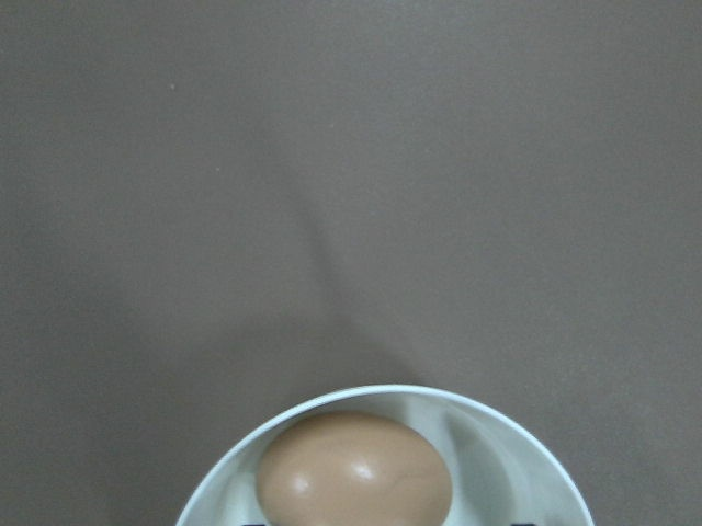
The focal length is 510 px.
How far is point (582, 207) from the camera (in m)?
0.186
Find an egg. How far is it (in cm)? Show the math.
Pixel: (342, 468)
Edges: (258, 468), (446, 468)
Apparent size = 446 − 258 = 188 px
Real size ≈ 5.8 cm
Depth = focal length × real size ÷ apparent size = 510 × 5.8 ÷ 188 = 15.7 cm
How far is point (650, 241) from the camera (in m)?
0.188
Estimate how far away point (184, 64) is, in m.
0.176
